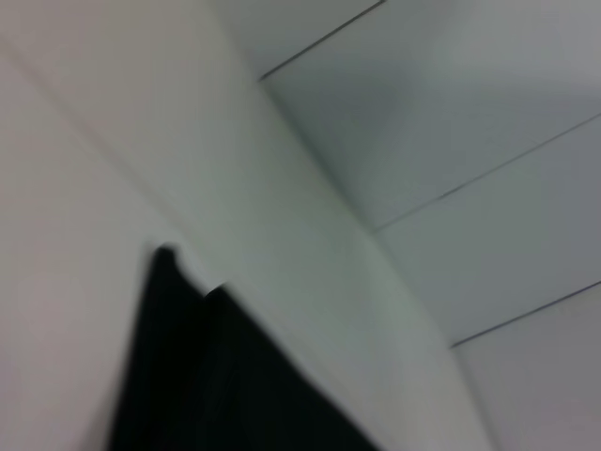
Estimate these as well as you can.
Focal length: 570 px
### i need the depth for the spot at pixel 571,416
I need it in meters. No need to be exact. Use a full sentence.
The spot at pixel 571,416 has a depth from the camera of 1.06 m.

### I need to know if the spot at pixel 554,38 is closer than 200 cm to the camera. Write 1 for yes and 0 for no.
1

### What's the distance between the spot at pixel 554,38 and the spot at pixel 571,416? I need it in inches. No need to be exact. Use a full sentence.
The spot at pixel 554,38 and the spot at pixel 571,416 sit about 26 in from each other.

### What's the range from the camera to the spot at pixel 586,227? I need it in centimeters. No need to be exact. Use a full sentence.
The estimated depth of the spot at pixel 586,227 from the camera is 112 cm.

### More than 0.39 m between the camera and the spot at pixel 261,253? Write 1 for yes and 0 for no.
1

